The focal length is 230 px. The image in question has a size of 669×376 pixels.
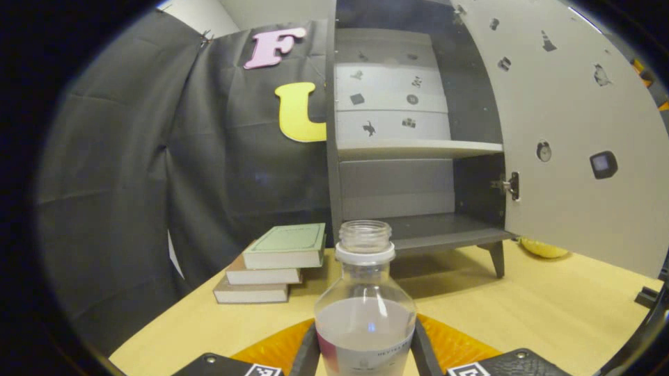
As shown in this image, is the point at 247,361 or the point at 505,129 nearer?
the point at 247,361

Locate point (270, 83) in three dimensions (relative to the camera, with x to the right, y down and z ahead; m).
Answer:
(-0.306, -0.546, 0.883)

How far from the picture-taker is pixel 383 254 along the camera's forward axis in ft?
0.357

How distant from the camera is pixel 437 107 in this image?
0.649m

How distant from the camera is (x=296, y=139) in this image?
0.831 meters

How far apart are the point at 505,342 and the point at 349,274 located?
33.4 cm

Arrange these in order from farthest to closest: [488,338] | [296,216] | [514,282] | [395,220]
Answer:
[296,216]
[395,220]
[514,282]
[488,338]

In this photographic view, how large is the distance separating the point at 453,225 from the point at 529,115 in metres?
0.339

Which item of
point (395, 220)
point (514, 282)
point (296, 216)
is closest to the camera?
point (514, 282)

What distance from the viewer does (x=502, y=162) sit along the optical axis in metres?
0.378

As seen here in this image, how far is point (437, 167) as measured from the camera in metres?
0.631

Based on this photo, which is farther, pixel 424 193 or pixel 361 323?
pixel 424 193

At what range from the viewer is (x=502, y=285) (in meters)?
0.349

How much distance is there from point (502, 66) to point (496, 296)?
1.864 ft

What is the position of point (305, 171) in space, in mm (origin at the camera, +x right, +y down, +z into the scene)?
(-111, -72, 829)

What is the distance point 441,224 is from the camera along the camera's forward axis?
0.494 meters

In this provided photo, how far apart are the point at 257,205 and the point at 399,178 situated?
1.785 ft

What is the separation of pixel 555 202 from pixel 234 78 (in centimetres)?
125.1

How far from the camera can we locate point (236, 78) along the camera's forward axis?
884 mm

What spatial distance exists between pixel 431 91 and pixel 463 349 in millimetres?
802

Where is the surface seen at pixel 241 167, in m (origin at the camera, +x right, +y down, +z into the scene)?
(-0.378, -0.098, 0.840)

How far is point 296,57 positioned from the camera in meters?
0.902

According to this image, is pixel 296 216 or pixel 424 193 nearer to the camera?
pixel 424 193
